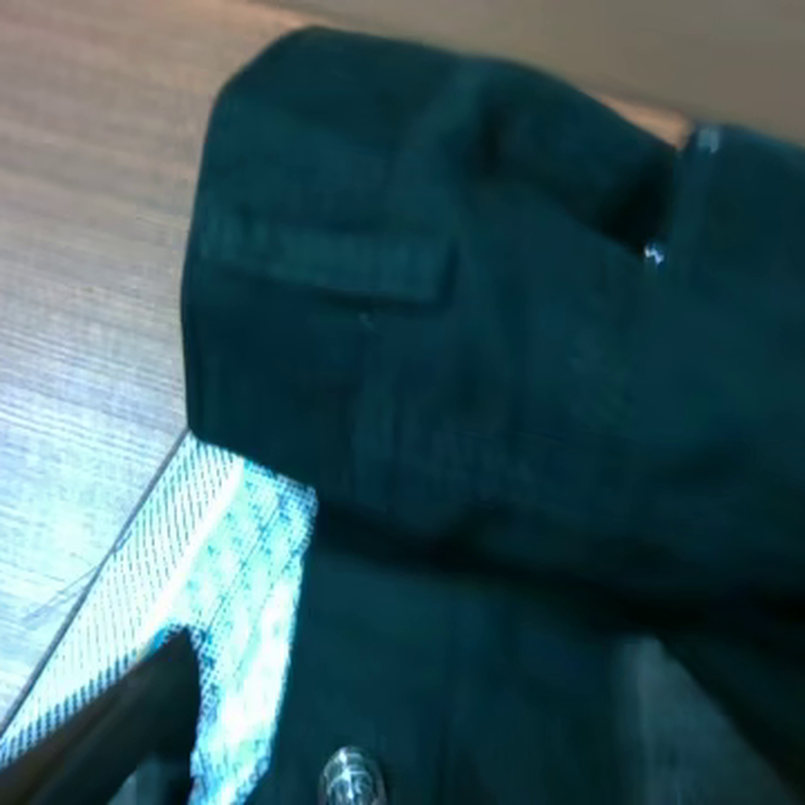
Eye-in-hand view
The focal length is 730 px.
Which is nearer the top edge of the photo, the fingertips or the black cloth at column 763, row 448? the black cloth at column 763, row 448
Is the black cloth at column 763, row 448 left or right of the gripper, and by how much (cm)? right 7.8
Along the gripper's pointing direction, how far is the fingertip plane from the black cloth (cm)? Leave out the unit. 7.2
